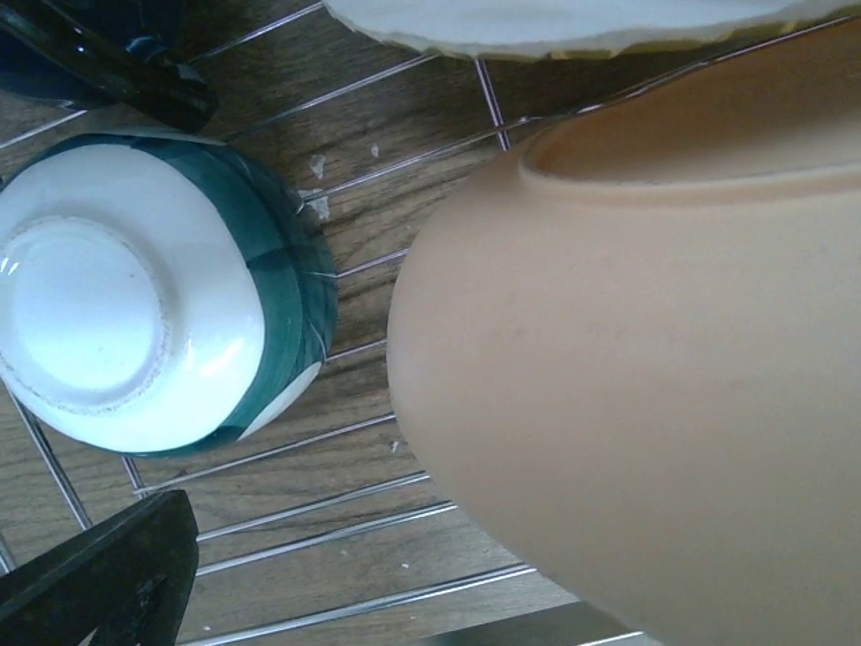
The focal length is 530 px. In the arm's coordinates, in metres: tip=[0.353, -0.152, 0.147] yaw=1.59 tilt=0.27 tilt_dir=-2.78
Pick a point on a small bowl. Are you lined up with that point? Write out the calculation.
Small bowl: at (168, 292)
Going straight down, the gripper lands at: (468, 351)
Gap right in the image ≈ -0.081 m
Gap up in the image ≈ 0.037 m
Image right, in the arm's axes = (cos(yaw), sin(yaw)) = (cos(1.59), sin(1.59)) = (-0.019, 1.000)
Image up, in the arm's axes = (-sin(yaw), cos(yaw)) = (-1.000, -0.019)
Move = gap right × image right + gap up × image up = -0.081 × (-0.019, 1.000) + 0.037 × (-1.000, -0.019) = (-0.035, -0.082) m
Target = tip + move = (0.353, -0.152) + (-0.035, -0.082) = (0.318, -0.234) m
Distance to move = √((-0.035)² + (-0.082)²) = 0.089 m
Lined up (within 0.02 m)? 0.089 ≥ 0.02, so no
